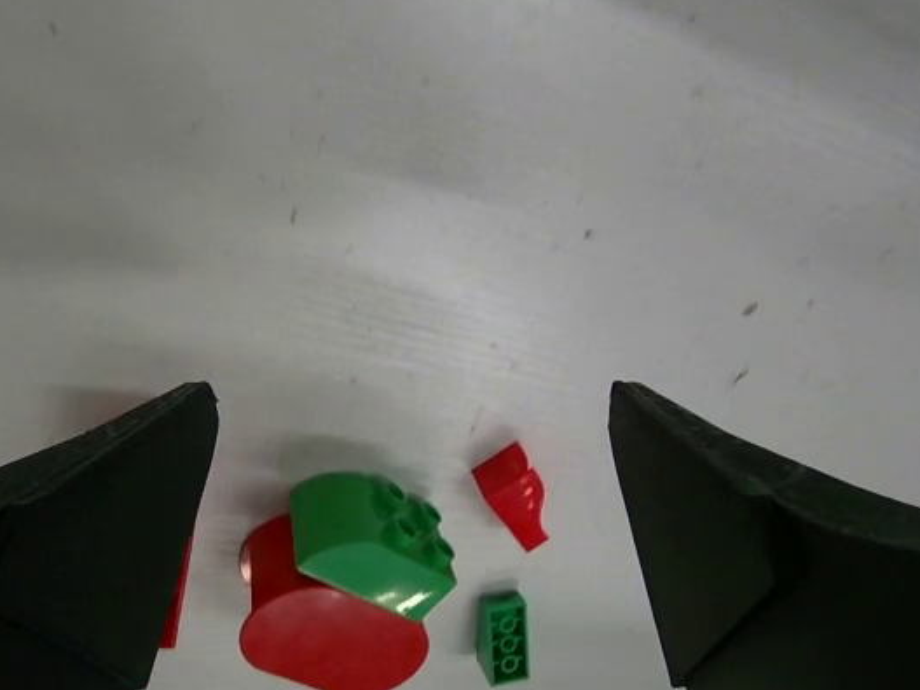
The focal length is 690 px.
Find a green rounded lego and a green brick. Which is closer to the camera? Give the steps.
Green rounded lego: pixel (370, 545), depth ≈ 19.1 cm
Green brick: pixel (503, 638), depth ≈ 25.5 cm
Depths: 19.1 < 25.5
Closer: green rounded lego
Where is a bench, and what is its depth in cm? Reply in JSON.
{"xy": [430, 154], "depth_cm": 17.7}
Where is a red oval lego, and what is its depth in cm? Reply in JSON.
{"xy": [329, 640], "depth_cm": 20.2}
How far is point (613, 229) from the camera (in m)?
0.201
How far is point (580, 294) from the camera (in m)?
0.209
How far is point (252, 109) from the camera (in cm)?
16.2
